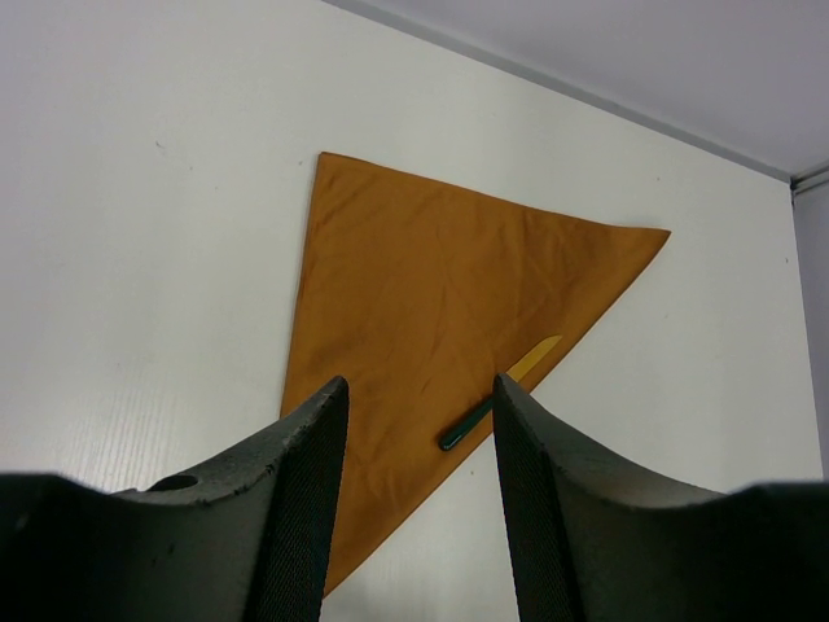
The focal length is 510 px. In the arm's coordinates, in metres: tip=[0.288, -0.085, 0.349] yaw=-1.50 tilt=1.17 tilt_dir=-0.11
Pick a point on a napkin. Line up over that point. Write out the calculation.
Napkin: at (428, 284)
Where the gripper would land: (276, 424)
Offset right in the picture ≈ 0.148 m
Offset up in the picture ≈ 0.148 m
Picture right, in the arm's axes = (cos(yaw), sin(yaw)) = (cos(-1.50), sin(-1.50)) = (0.071, -0.997)
Picture up, in the arm's axes = (-sin(yaw), cos(yaw)) = (0.997, 0.071)
Move = offset right · picture right + offset up · picture up = 0.148 · (0.071, -0.997) + 0.148 · (0.997, 0.071) = (0.158, -0.137) m
Target = tip + move = (0.288, -0.085) + (0.158, -0.137) = (0.446, -0.222) m
Distance to move = √(0.158² + (-0.137)²) = 0.209 m
Lined up already (within 0.02 m)? 0.209 ≥ 0.02, so no
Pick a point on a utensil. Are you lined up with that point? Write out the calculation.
Utensil: at (466, 423)
Where the gripper would land: (276, 424)
Offset right in the picture ≈ 0.188 m
Offset up in the picture ≈ 0.004 m
Picture right, in the arm's axes = (cos(yaw), sin(yaw)) = (cos(-1.50), sin(-1.50)) = (0.071, -0.997)
Picture up, in the arm's axes = (-sin(yaw), cos(yaw)) = (0.997, 0.071)
Move = offset right · picture right + offset up · picture up = 0.188 · (0.071, -0.997) + 0.004 · (0.997, 0.071) = (0.017, -0.187) m
Target = tip + move = (0.288, -0.085) + (0.017, -0.187) = (0.305, -0.272) m
Distance to move = √(0.017² + (-0.187)²) = 0.188 m
Lined up (within 0.02 m)? 0.188 ≥ 0.02, so no
